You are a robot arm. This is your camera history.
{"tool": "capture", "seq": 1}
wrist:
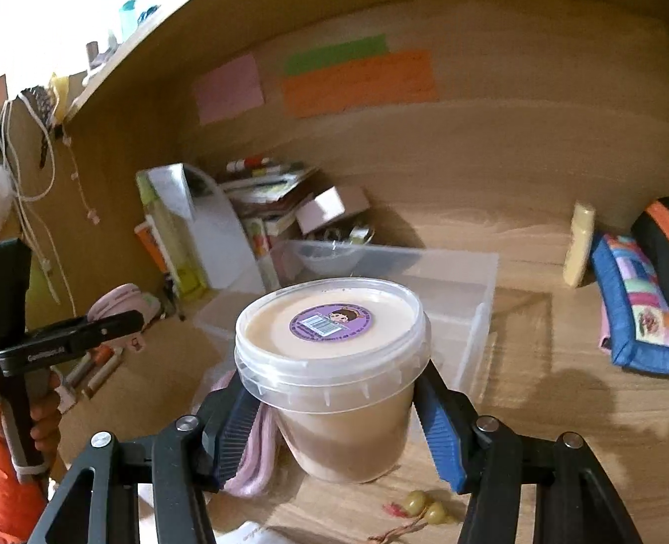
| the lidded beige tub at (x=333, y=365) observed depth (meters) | 0.081 |
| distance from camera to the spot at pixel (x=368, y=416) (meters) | 0.085 |
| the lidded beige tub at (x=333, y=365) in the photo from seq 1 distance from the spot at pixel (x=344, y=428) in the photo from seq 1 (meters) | 0.023 |
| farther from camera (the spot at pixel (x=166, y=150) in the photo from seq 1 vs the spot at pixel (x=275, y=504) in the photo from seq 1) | spot at pixel (x=166, y=150) in the photo from seq 1 |
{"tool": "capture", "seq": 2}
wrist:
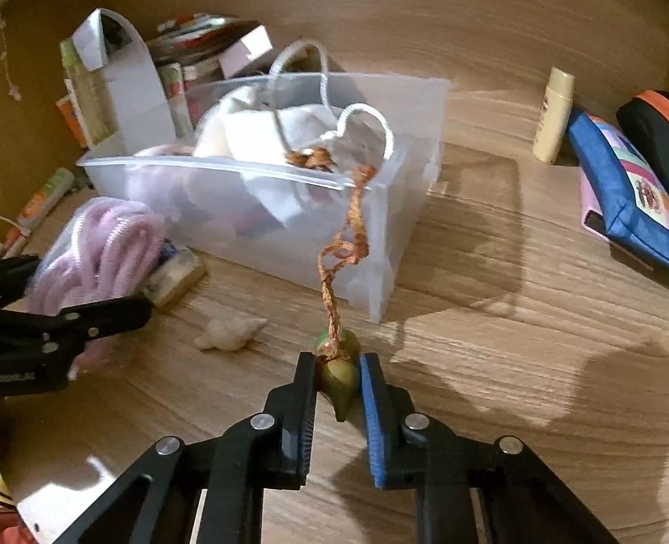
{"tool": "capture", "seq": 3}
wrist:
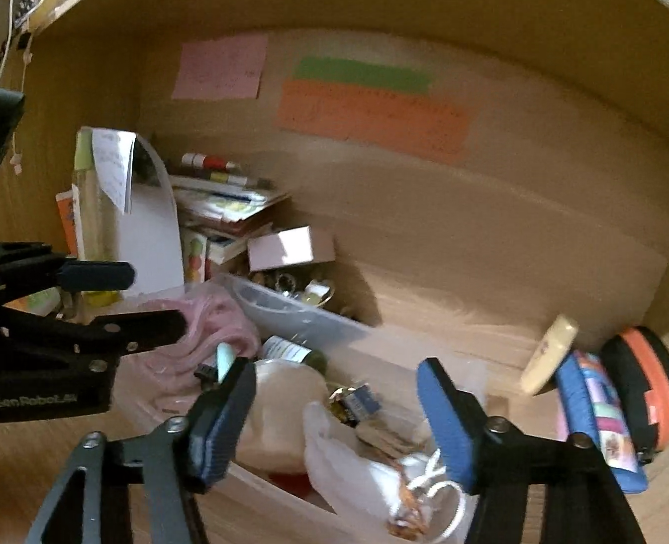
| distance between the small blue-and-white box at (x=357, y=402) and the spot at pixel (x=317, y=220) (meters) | 0.211 |
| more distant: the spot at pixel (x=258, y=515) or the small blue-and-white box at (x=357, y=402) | small blue-and-white box at (x=357, y=402) |
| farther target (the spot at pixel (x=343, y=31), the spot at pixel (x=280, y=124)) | spot at pixel (x=280, y=124) |
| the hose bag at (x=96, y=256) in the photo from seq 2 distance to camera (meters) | 0.146 |
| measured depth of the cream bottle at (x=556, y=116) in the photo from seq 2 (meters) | 0.205 |
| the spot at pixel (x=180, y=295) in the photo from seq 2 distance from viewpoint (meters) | 0.167 |
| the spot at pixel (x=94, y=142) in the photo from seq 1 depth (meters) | 0.350 |
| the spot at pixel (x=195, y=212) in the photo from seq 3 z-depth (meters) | 0.270 |
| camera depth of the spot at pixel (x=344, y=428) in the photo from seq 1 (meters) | 0.085 |
